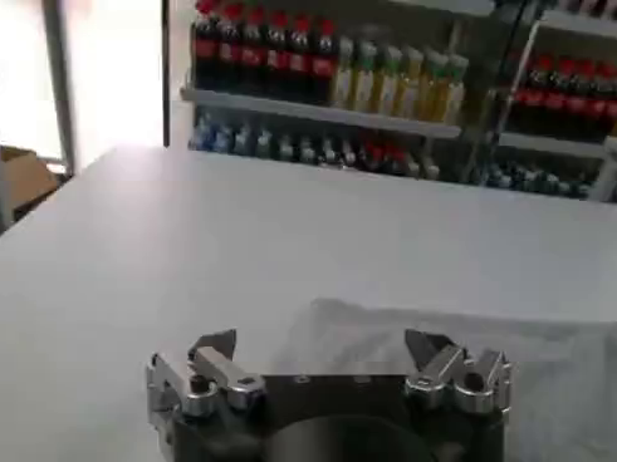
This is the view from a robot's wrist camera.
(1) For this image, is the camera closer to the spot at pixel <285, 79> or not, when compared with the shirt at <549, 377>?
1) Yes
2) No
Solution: 2
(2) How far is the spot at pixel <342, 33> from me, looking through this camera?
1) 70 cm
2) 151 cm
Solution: 2
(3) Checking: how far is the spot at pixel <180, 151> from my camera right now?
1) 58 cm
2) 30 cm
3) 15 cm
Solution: 1
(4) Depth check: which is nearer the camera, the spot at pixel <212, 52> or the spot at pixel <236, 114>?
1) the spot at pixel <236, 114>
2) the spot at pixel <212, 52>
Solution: 2
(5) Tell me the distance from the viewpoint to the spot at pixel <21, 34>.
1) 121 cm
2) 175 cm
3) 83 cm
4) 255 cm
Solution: 2
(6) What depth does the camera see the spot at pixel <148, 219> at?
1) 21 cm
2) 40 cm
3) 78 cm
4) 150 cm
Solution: 2
